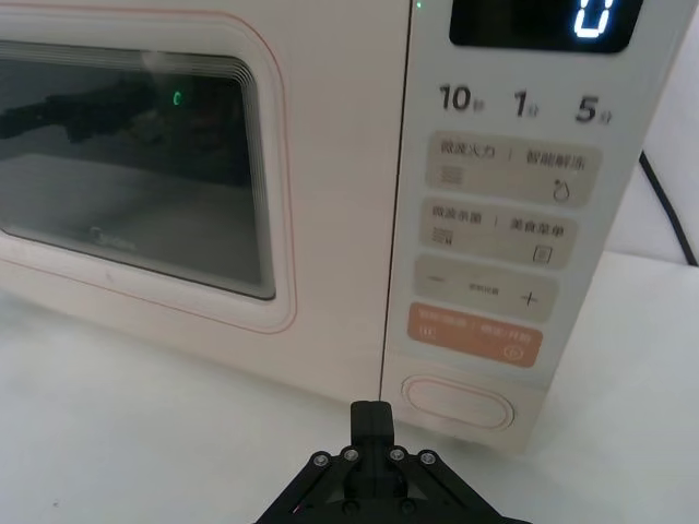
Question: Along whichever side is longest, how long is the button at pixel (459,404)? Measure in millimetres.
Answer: 57

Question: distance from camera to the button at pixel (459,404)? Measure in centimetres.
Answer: 22.3

